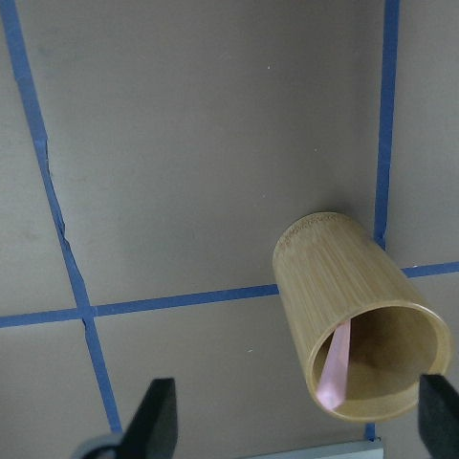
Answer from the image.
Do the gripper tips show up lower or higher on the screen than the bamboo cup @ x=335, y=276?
Lower
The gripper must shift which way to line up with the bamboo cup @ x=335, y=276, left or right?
Right
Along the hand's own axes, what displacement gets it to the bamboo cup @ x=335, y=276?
Right by 3.0 centimetres; up by 2.2 centimetres; forward by 10.1 centimetres
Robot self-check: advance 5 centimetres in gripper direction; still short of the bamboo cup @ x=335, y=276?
Yes
